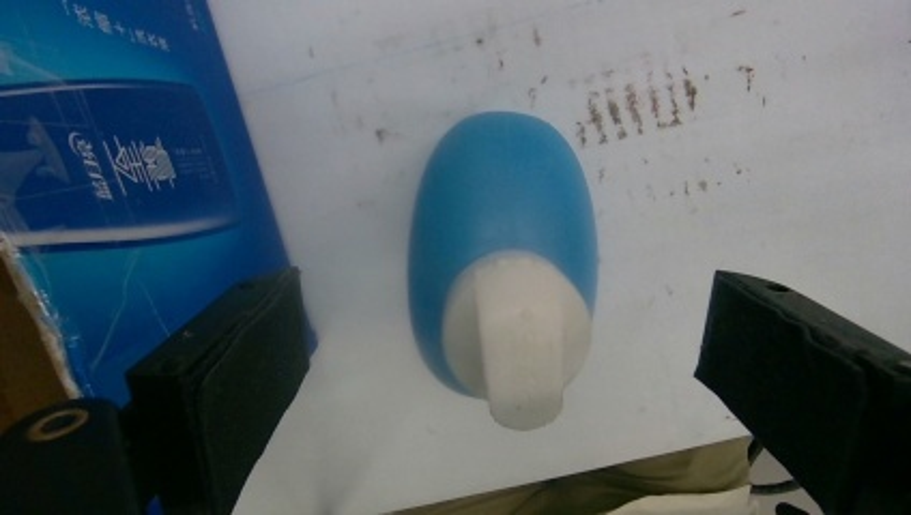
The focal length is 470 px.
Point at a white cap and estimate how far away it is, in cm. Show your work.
Position in the image: (516, 318)
Opposite edges: (461, 274), (564, 384)
Size in the image = √((564 - 461)² + (384 - 274)²) = 151 px
Physical size ≈ 3.2 cm
Distance = focal length · physical size / size in the image = 470 · 3.2 / 151 = 10.0 cm
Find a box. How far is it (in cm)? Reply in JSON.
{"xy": [138, 219], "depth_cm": 16.1}
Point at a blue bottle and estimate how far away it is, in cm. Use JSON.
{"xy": [503, 241], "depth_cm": 11.4}
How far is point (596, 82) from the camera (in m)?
0.267
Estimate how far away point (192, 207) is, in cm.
19.5
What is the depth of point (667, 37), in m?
0.261
